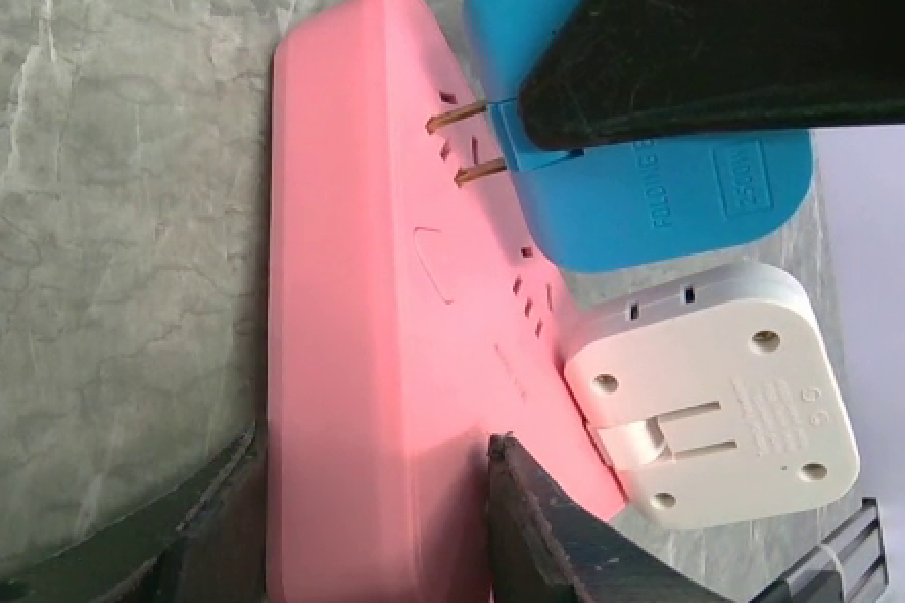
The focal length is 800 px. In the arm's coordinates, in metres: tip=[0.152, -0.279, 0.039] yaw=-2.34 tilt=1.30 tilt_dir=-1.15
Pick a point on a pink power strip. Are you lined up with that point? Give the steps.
Pink power strip: at (421, 313)
Going straight down, the gripper lands at: (384, 449)
Error right in the picture ≈ -0.005 m, after correcting for the viewing angle (in raw pixels, the point is right of the landing spot)
Error up in the picture ≈ 0.023 m
Picture right, in the arm's axes = (cos(yaw), sin(yaw)) = (cos(-2.34), sin(-2.34)) = (-0.696, -0.718)
Picture up, in the arm's axes = (-sin(yaw), cos(yaw)) = (0.718, -0.696)
Move = error right · picture right + error up · picture up = -0.005 · (-0.696, -0.718) + 0.023 · (0.718, -0.696) = (0.020, -0.012) m
Target = tip + move = (0.152, -0.279) + (0.020, -0.012) = (0.172, -0.291) m
Length of the move = √(0.020² + (-0.012)²) = 0.023 m
Lined up (within 0.02 m)? 0.023 ≥ 0.02, so no
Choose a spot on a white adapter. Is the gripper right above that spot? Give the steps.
White adapter: at (701, 381)
Going straight down, the gripper lands at: (384, 449)
Error right in the picture ≈ 0.075 m
Error up in the picture ≈ 0.021 m
Picture right, in the arm's axes = (cos(yaw), sin(yaw)) = (cos(-2.34), sin(-2.34)) = (-0.696, -0.718)
Picture up, in the arm's axes = (-sin(yaw), cos(yaw)) = (0.718, -0.696)
Move = error right · picture right + error up · picture up = 0.075 · (-0.696, -0.718) + 0.021 · (0.718, -0.696) = (-0.037, -0.068) m
Target = tip + move = (0.152, -0.279) + (-0.037, -0.068) = (0.115, -0.347) m
Length of the move = √((-0.037)² + (-0.068)²) = 0.077 m
Lined up (within 0.02 m)? 0.077 ≥ 0.02, so no
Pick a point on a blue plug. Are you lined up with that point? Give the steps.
Blue plug: at (607, 207)
Going straight down, the gripper lands at: (384, 449)
Error right in the picture ≈ 0.026 m
Error up in the picture ≈ 0.048 m
Picture right, in the arm's axes = (cos(yaw), sin(yaw)) = (cos(-2.34), sin(-2.34)) = (-0.696, -0.718)
Picture up, in the arm's axes = (-sin(yaw), cos(yaw)) = (0.718, -0.696)
Move = error right · picture right + error up · picture up = 0.026 · (-0.696, -0.718) + 0.048 · (0.718, -0.696) = (0.016, -0.052) m
Target = tip + move = (0.152, -0.279) + (0.016, -0.052) = (0.168, -0.331) m
Length of the move = √(0.016² + (-0.052)²) = 0.054 m
Lined up (within 0.02 m)? 0.054 ≥ 0.02, so no
